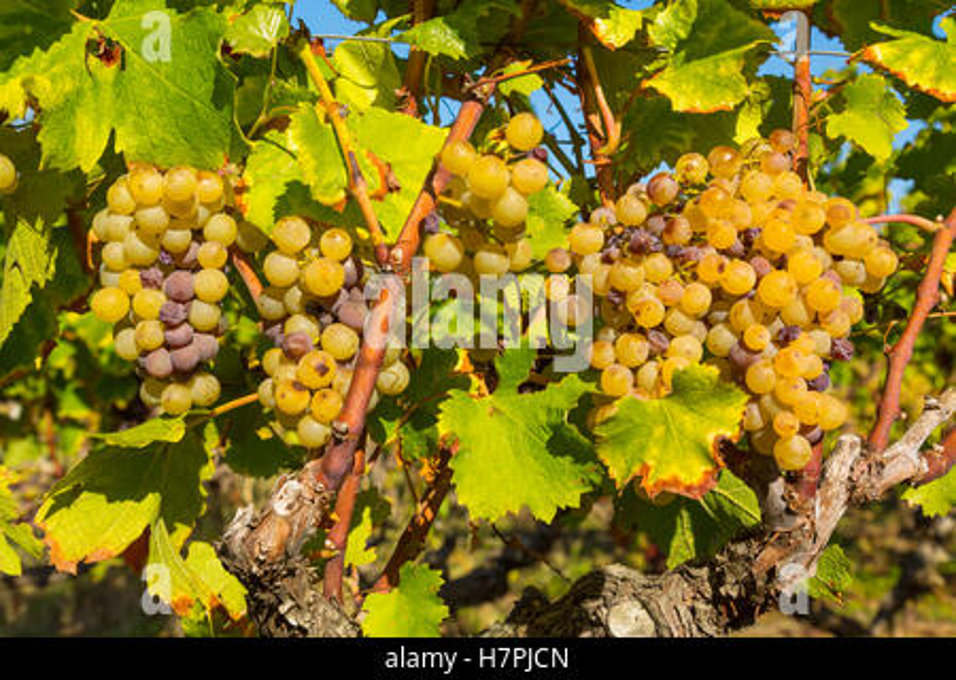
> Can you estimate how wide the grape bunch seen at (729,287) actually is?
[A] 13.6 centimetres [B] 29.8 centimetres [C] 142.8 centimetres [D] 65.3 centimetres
A
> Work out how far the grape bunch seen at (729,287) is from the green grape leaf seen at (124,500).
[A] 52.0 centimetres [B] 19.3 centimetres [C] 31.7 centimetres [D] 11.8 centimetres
C
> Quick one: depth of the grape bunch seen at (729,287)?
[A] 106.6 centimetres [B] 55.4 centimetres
B
